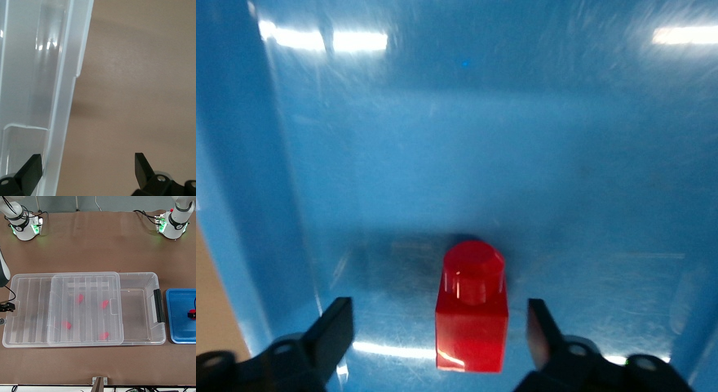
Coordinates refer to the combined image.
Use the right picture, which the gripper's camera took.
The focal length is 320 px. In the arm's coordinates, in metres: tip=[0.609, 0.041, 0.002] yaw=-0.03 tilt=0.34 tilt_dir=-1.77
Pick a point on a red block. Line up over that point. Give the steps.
Red block: pixel (471, 317)
Going straight down, the gripper lands at: (440, 318)
Error right in the picture: about 0.016 m
Error up in the picture: about 0.022 m
Picture right, in the arm's axes = (cos(yaw), sin(yaw)) = (cos(-0.03), sin(-0.03)) = (1.000, -0.030)
Picture up, in the arm's axes = (-sin(yaw), cos(yaw)) = (0.030, 1.000)
Move = error right * picture right + error up * picture up = 0.016 * (1.000, -0.030) + 0.022 * (0.030, 1.000) = (0.017, 0.022) m
Target = tip + move = (0.609, 0.041) + (0.017, 0.022) = (0.626, 0.063) m
Distance to move = sqrt(0.017^2 + 0.022^2) = 0.028 m
Lined up already (within 0.02 m)? 0.028 >= 0.02, so no
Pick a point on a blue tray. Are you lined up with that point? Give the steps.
Blue tray: pixel (441, 146)
Going straight down, the gripper lands at: (440, 318)
Error right in the picture: about 0.003 m
Error up in the picture: about 0.089 m
Picture right, in the arm's axes = (cos(yaw), sin(yaw)) = (cos(-0.03), sin(-0.03)) = (1.000, -0.030)
Picture up, in the arm's axes = (-sin(yaw), cos(yaw)) = (0.030, 1.000)
Move = error right * picture right + error up * picture up = 0.003 * (1.000, -0.030) + 0.089 * (0.030, 1.000) = (0.006, 0.089) m
Target = tip + move = (0.609, 0.041) + (0.006, 0.089) = (0.615, 0.130) m
Distance to move = sqrt(0.006^2 + 0.089^2) = 0.089 m
Lined up (within 0.02 m)? 0.089 >= 0.02, so no
